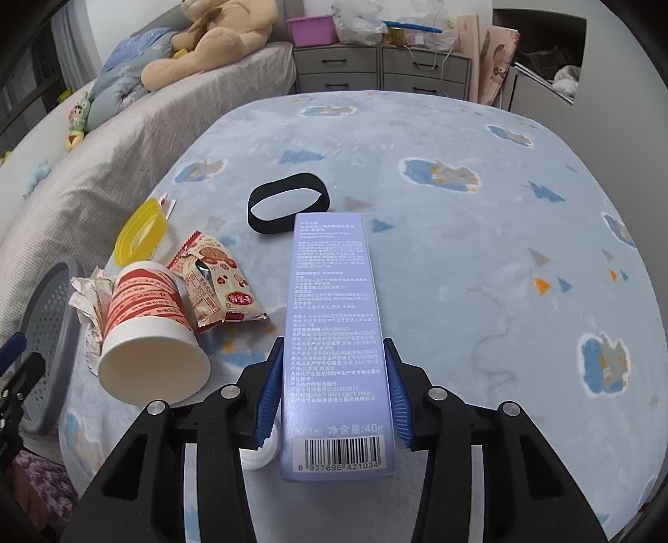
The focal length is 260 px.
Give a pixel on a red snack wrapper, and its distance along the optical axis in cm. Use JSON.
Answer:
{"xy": [217, 280], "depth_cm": 14.7}

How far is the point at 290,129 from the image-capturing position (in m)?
0.315

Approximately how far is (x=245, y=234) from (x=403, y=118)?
0.283 metres

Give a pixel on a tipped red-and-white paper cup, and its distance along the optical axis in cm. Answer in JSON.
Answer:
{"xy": [146, 322], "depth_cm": 10.3}

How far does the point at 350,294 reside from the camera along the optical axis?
0.126 metres

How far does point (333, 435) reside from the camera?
0.085 metres

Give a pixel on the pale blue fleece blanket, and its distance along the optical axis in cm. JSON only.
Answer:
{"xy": [480, 259], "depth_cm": 17.5}

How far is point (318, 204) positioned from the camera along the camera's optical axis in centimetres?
19.5

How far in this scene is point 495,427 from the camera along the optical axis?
2.50 inches

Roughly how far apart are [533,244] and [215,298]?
0.257m

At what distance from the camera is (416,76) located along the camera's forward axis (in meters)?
0.966

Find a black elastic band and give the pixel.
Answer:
[288, 203]

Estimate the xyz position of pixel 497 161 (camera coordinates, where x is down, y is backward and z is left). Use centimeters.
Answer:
(-14.7, -24.6, -20.2)

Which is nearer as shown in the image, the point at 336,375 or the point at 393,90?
the point at 336,375

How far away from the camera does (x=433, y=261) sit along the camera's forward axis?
0.582 ft

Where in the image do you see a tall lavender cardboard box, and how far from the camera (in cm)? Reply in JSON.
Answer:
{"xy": [334, 318], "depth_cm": 11.8}

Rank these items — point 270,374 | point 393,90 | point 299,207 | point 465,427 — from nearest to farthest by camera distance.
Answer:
point 465,427 → point 270,374 → point 299,207 → point 393,90

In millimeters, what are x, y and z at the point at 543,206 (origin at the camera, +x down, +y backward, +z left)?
(-79, -201, -226)

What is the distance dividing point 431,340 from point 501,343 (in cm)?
5.1

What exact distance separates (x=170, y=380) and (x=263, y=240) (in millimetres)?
129

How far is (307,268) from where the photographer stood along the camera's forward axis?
0.135 m

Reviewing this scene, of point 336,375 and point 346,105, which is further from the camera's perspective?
point 346,105
